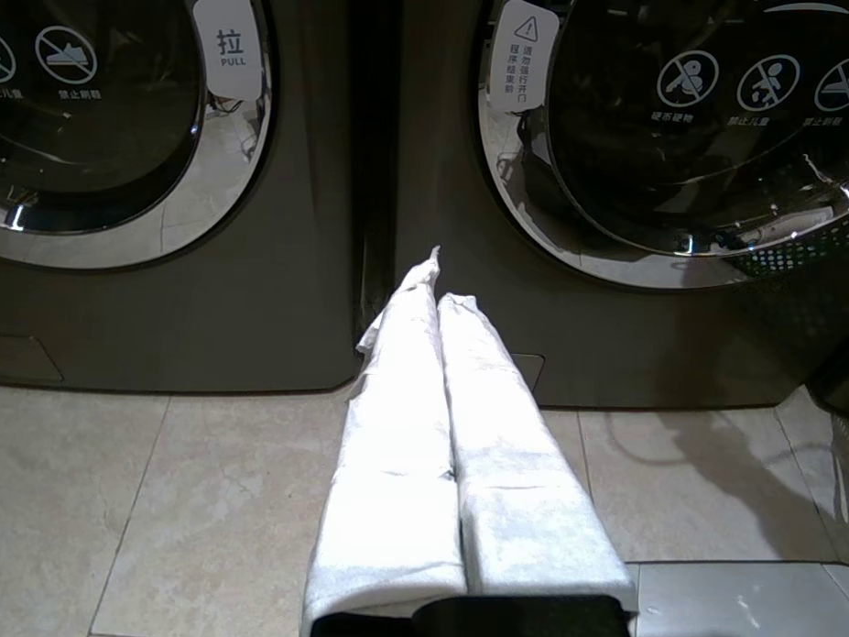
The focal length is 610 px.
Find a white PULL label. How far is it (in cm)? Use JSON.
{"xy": [508, 74], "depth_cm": 56.9}
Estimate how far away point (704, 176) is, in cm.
65.6
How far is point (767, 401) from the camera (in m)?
0.98
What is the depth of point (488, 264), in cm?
75.9
